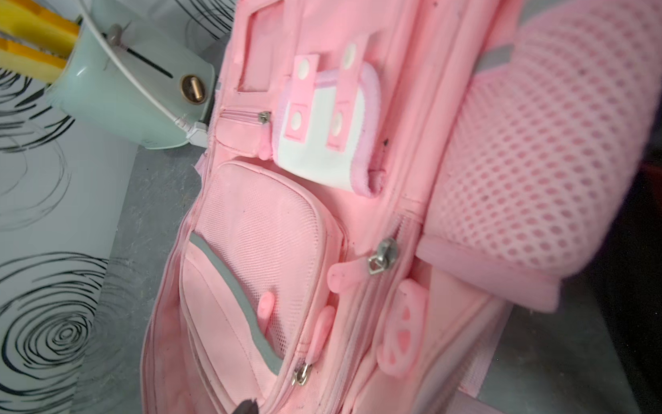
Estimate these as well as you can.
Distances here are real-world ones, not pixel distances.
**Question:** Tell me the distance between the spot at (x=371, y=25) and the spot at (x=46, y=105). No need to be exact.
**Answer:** ~0.66m

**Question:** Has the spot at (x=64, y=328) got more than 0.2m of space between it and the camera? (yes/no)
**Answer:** Yes

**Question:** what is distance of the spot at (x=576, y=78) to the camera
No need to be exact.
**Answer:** ~0.06m

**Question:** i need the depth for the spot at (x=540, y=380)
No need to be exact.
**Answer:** ~0.14m

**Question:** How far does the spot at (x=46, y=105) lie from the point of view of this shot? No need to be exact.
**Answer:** ~0.51m

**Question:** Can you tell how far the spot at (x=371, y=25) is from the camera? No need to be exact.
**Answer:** ~0.12m

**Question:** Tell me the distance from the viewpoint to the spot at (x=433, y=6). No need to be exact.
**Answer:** ~0.09m

